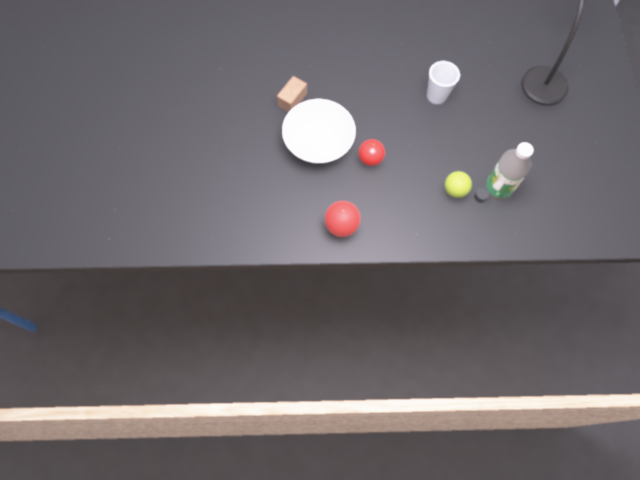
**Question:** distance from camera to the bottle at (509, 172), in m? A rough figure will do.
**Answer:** Approximately 1.2 metres

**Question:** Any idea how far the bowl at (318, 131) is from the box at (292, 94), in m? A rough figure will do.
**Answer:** Approximately 0.1 metres

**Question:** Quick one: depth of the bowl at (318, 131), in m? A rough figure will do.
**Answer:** Approximately 1.4 metres

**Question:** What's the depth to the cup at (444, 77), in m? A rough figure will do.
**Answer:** Approximately 1.4 metres

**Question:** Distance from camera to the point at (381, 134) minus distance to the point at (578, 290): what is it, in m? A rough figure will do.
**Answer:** Approximately -0.7 metres

